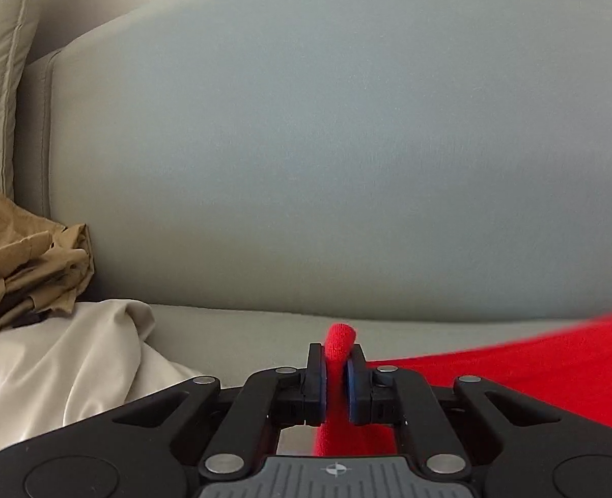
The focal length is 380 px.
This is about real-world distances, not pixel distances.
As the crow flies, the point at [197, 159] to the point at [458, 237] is 19.4 cm.
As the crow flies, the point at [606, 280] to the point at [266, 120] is 26.3 cm.
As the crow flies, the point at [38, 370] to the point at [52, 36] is 46.2 cm.
